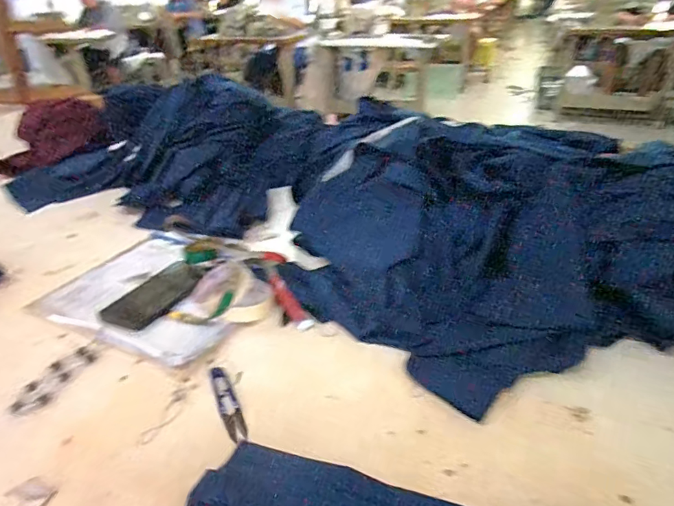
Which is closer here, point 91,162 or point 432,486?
point 432,486

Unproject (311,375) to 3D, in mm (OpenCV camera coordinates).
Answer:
(-30, 143, 524)

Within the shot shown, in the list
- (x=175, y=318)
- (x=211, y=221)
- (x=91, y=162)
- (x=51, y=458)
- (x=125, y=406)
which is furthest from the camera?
(x=91, y=162)

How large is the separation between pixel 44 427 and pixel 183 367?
0.152 metres

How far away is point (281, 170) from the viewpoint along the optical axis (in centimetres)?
96.8

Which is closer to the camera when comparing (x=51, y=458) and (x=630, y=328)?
(x=51, y=458)

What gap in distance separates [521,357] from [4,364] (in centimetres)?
63.7

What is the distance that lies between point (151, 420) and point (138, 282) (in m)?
0.254

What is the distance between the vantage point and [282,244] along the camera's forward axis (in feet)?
2.562

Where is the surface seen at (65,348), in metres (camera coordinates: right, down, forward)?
(-0.354, 0.124, 0.584)

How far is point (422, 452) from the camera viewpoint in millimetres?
440

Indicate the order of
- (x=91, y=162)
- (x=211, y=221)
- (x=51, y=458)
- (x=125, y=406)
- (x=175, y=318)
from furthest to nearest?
(x=91, y=162) → (x=211, y=221) → (x=175, y=318) → (x=125, y=406) → (x=51, y=458)

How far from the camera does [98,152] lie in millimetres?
1087

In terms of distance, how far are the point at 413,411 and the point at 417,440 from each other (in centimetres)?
3.2

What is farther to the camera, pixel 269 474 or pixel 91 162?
pixel 91 162

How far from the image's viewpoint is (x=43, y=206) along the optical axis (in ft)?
3.249

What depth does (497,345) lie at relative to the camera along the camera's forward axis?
1.726 ft

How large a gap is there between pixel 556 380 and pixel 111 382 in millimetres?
519

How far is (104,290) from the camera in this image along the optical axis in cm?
66.9

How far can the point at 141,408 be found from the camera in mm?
501

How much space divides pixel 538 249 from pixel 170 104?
890mm

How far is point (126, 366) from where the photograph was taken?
0.556m

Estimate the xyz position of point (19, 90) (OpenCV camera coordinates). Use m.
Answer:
(-1.316, -0.673, 1.857)
